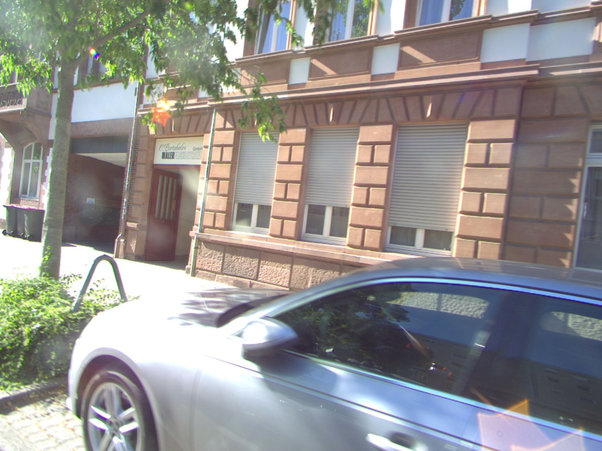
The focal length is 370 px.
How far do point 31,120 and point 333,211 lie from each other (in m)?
11.5

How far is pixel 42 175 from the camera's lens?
43.2 feet

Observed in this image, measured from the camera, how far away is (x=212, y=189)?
8852mm

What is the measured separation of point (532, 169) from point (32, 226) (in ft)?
45.1

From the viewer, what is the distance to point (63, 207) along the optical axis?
4021 millimetres

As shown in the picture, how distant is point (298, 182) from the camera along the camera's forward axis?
7.75 meters

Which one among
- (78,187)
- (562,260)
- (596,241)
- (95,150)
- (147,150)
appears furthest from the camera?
(78,187)

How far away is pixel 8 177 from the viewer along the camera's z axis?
1446 cm

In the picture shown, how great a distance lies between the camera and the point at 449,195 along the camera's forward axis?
6517 mm

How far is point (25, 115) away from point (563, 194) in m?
15.2

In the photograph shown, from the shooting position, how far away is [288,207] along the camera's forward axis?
7.84m

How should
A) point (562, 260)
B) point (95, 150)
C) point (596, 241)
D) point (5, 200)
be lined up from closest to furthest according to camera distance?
point (562, 260) → point (596, 241) → point (95, 150) → point (5, 200)

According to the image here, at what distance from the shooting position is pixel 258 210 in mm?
8514

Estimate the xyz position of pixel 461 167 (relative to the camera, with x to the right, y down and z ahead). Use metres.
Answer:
(2.72, -0.94, 6.47)

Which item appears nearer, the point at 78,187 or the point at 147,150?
the point at 147,150

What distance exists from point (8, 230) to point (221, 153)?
9.15 meters

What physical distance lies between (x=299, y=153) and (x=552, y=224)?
455cm

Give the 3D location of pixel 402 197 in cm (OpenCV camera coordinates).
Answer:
(185, -50, 690)

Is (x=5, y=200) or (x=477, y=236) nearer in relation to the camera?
(x=477, y=236)

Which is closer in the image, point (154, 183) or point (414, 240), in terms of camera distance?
point (414, 240)

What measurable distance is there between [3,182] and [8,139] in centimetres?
171

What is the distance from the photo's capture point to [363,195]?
23.1 feet

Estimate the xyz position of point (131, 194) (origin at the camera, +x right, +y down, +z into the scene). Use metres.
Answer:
(-4.92, -0.85, 10.57)
